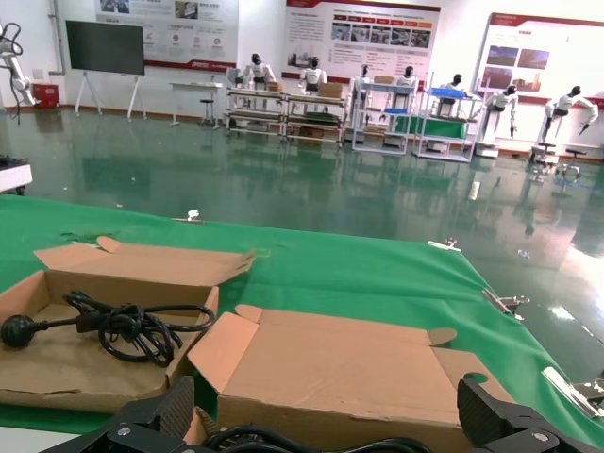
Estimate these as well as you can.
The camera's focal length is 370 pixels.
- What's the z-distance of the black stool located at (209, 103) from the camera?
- About 656.9 cm
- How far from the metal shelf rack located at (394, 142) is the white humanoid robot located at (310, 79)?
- About 177.1 cm
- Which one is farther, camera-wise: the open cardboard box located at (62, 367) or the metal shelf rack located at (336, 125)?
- The metal shelf rack
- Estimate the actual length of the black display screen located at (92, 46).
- About 125.3 cm
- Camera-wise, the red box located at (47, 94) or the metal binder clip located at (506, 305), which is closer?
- The metal binder clip
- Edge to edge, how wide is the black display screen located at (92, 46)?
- About 72.9 cm
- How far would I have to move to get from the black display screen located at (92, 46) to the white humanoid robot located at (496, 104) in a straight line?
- About 670.4 cm
